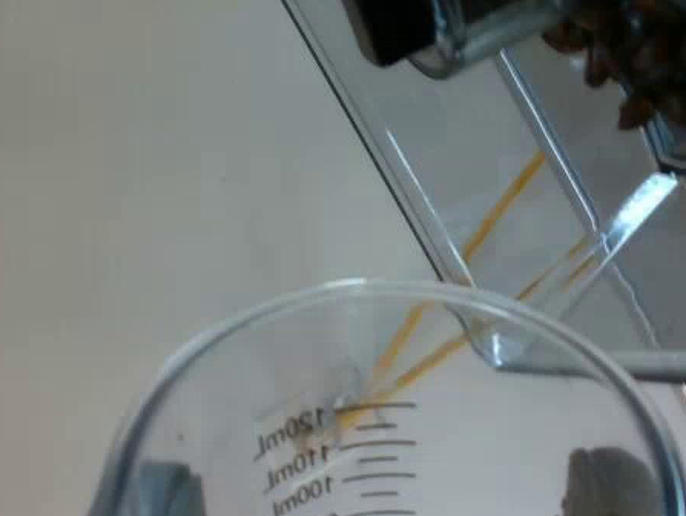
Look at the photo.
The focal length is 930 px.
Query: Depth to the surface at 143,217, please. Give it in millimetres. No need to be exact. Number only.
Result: 767
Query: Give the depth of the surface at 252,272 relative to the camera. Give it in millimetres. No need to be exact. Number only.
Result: 795
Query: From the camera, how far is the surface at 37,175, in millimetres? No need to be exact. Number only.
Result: 743
